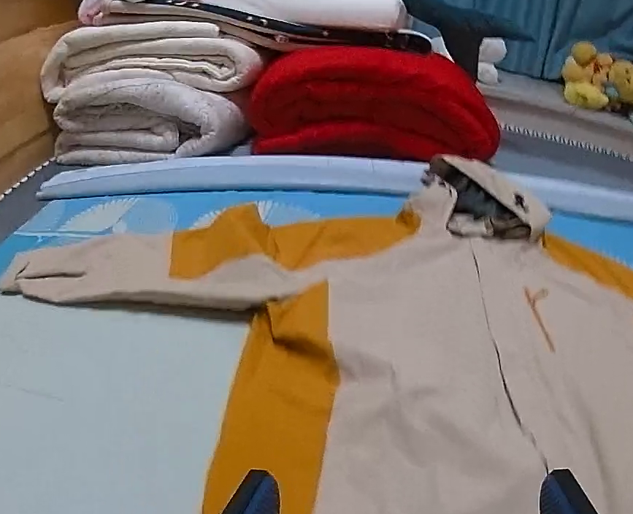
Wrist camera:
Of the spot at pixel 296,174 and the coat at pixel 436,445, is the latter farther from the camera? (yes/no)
no
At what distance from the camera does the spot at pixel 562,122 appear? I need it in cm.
134.9 centimetres
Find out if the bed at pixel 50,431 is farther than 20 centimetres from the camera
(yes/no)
yes
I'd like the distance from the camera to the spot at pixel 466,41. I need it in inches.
41.8 inches
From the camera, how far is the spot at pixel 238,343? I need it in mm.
522 millimetres
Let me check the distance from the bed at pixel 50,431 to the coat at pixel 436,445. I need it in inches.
16.2 inches
